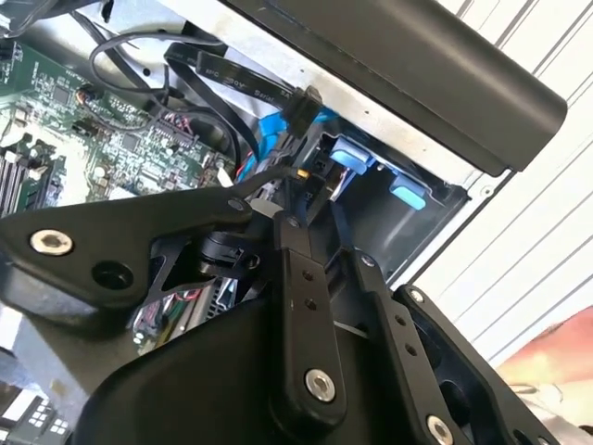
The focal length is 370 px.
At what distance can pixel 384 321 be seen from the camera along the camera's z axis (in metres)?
0.095

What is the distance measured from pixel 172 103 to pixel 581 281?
427 mm

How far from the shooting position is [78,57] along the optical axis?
28.0 cm

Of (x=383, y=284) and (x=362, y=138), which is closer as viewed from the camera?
(x=383, y=284)

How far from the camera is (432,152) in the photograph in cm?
14.4

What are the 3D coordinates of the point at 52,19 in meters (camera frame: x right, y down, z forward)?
(-0.179, -0.148, 0.268)

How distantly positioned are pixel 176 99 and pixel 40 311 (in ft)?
0.809

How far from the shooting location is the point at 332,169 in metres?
0.168

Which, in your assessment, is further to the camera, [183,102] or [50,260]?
[183,102]

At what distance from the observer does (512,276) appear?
1.214 ft

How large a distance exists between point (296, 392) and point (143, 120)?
0.917ft

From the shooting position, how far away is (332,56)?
0.422 ft

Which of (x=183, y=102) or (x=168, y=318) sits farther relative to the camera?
(x=168, y=318)

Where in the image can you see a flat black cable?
(233, 78)

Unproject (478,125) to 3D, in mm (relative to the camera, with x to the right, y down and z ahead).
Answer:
(69, -36, 138)

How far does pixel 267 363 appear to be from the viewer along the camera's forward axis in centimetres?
7.6

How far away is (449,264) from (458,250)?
0.017 m

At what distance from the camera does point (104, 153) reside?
0.999 ft
